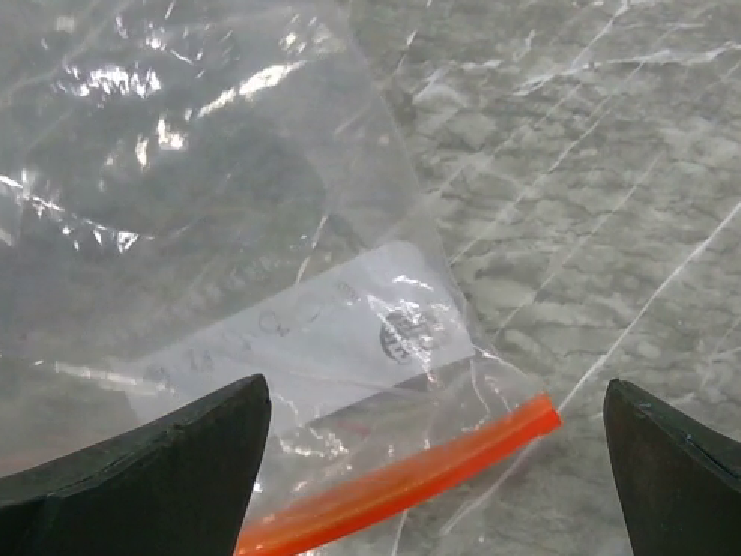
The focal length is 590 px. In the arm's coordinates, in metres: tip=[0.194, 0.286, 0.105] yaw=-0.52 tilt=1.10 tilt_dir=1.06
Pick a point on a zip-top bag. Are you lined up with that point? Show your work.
Zip-top bag: at (188, 160)
Going straight down, the gripper lands at: (445, 419)
Error right in the image ≈ -0.119 m
Error up in the image ≈ 0.116 m
Image right, in the arm's axes = (cos(yaw), sin(yaw)) = (cos(-0.52), sin(-0.52)) = (0.868, -0.497)
Image up, in the arm's axes = (-sin(yaw), cos(yaw)) = (0.497, 0.868)
Move = error right × image right + error up × image up = -0.119 × (0.868, -0.497) + 0.116 × (0.497, 0.868) = (-0.046, 0.160) m
New position = tip + move = (0.194, 0.286) + (-0.046, 0.160) = (0.148, 0.446) m
Distance to move = √((-0.046)² + 0.160²) = 0.166 m
Lined up (within 0.02 m)? 0.166 ≥ 0.02, so no
